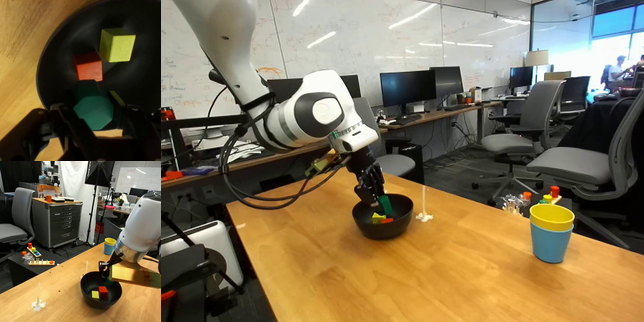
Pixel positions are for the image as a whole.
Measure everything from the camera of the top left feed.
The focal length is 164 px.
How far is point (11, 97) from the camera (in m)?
0.266
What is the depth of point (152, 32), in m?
0.198
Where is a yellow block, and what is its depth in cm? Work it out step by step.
Position in the image: (122, 48)
Edges: (114, 62), (119, 28)
Size in pixels = √((119 - 114)² + (62 - 28)²) = 34 px
True size ≈ 4.3 cm
Distance = focal length · true size / size in pixels = 164 · 4.3 / 34 = 20.7 cm
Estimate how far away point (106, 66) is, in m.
0.244
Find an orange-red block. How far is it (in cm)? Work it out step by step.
Position in the image: (89, 70)
Edges: (76, 69), (101, 65)
Size in pixels = √((101 - 76)² + (69 - 65)²) = 25 px
True size ≈ 3.3 cm
Distance = focal length · true size / size in pixels = 164 · 3.3 / 25 = 21.6 cm
